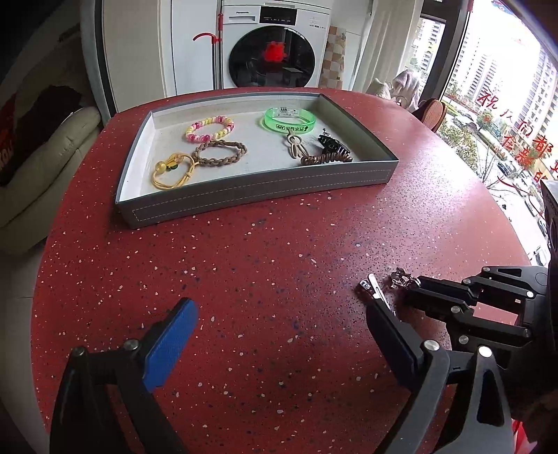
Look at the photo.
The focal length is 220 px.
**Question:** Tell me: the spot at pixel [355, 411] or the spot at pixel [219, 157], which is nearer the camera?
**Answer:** the spot at pixel [355, 411]

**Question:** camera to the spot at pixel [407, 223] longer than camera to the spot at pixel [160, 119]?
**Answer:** no

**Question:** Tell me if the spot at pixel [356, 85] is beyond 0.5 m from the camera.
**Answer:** yes

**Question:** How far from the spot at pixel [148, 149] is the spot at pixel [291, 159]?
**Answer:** 0.195 m

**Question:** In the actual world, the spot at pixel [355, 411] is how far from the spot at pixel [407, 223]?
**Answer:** 0.190 m

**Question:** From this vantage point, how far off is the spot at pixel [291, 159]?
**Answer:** 0.235 m

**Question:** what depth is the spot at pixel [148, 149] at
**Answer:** 0.235 m

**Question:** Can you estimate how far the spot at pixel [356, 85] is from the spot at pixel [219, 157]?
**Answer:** 1.283 m

